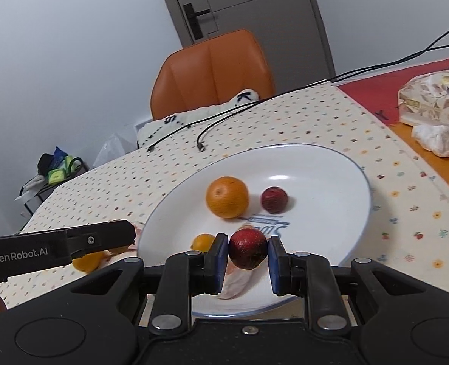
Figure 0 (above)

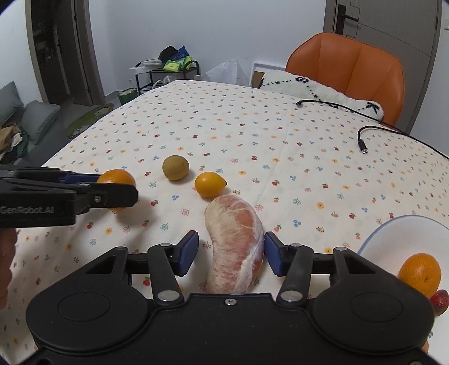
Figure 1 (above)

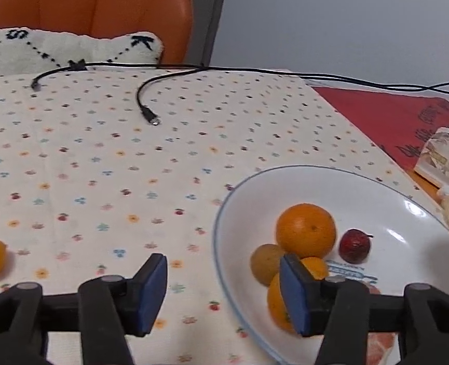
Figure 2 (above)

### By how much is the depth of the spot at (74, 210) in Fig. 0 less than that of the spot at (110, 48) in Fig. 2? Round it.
26 cm.

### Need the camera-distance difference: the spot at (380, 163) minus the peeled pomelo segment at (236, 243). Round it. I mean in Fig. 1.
12 cm.

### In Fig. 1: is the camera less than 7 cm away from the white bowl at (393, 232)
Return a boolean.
False

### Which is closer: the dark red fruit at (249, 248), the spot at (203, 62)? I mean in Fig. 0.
The dark red fruit at (249, 248).

